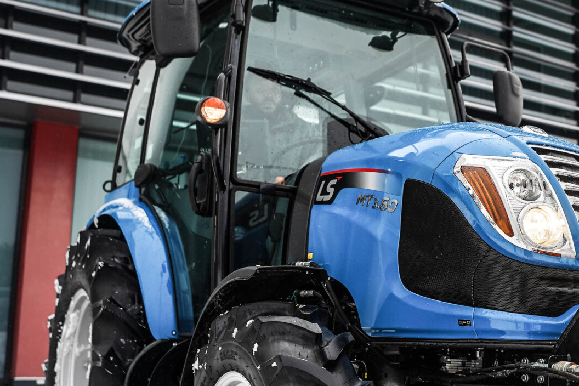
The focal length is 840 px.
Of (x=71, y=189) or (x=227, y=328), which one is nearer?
(x=227, y=328)

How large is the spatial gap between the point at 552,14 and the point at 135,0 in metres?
5.44

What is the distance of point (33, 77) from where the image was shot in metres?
7.83

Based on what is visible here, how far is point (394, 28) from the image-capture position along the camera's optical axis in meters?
3.61

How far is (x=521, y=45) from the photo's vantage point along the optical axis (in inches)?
407

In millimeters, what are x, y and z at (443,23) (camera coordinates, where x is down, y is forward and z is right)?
(-753, 3705, 681)

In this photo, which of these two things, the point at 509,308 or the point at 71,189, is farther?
the point at 71,189

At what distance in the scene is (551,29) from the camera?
10649 millimetres

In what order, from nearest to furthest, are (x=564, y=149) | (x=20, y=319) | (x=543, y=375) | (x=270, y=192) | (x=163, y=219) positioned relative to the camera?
(x=543, y=375) → (x=564, y=149) → (x=270, y=192) → (x=163, y=219) → (x=20, y=319)

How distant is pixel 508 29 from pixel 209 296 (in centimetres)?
795

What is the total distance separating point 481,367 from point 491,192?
1.76 ft

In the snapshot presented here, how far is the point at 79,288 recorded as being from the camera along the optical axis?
438 cm

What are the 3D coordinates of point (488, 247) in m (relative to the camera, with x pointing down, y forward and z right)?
(0.16, 2.41, 0.58)

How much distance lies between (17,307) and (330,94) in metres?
5.37

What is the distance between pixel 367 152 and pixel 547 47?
27.6 ft

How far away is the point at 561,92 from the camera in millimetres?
10535

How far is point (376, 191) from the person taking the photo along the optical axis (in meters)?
2.74

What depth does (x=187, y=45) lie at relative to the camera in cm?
298

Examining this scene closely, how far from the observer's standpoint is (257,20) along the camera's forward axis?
134 inches

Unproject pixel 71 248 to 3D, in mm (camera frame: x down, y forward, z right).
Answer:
(304, 4706, -1131)

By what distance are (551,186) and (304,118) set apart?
1167 millimetres

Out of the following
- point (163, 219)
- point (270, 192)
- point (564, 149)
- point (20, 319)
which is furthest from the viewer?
point (20, 319)
